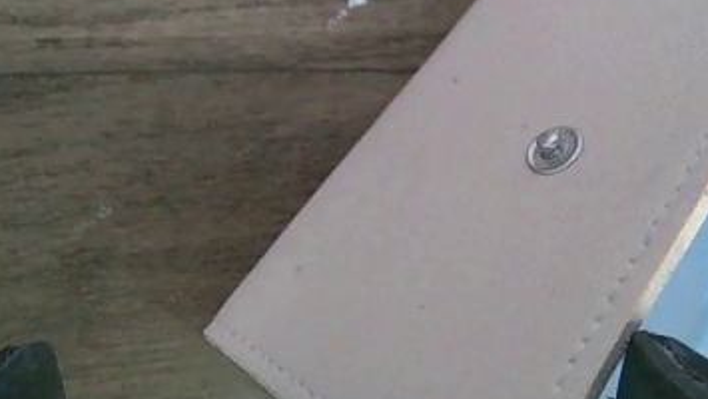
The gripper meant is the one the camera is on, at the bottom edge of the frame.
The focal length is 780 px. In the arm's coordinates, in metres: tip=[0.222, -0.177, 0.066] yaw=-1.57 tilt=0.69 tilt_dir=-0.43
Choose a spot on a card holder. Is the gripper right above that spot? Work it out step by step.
Card holder: pixel (445, 306)
Spot straight below the gripper: (303, 368)
Offset right in the picture ≈ 0.017 m
Offset up in the picture ≈ 0.009 m
Picture right, in the arm's axes = (cos(yaw), sin(yaw)) = (cos(-1.57), sin(-1.57)) = (0.001, -1.000)
Picture up, in the arm's axes = (-sin(yaw), cos(yaw)) = (1.000, 0.001)
Move = offset right * picture right + offset up * picture up = 0.017 * (0.001, -1.000) + 0.009 * (1.000, 0.001) = (0.009, -0.017) m
New position = tip + move = (0.222, -0.177) + (0.009, -0.017) = (0.231, -0.194) m
Length of the move = sqrt(0.009^2 + (-0.017)^2) = 0.019 m
Lined up (within 0.02 m)? 0.019 < 0.02, so yes
